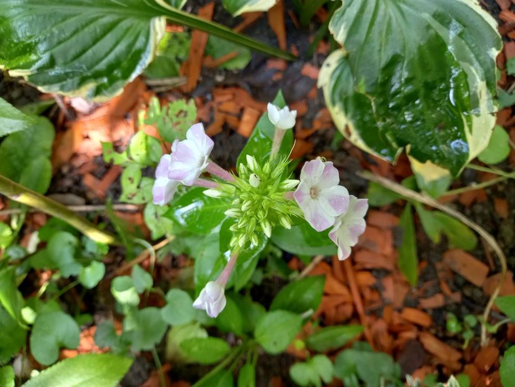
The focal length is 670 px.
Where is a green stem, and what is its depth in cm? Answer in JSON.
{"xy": [475, 186], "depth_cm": 38.5}
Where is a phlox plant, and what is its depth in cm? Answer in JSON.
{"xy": [260, 196], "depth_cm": 29.1}
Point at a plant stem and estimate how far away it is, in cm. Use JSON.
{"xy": [460, 218], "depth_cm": 38.7}
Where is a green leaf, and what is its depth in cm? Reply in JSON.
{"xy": [408, 247], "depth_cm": 38.7}
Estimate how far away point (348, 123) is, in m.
0.35
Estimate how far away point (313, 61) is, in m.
0.40
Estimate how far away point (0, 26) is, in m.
0.32
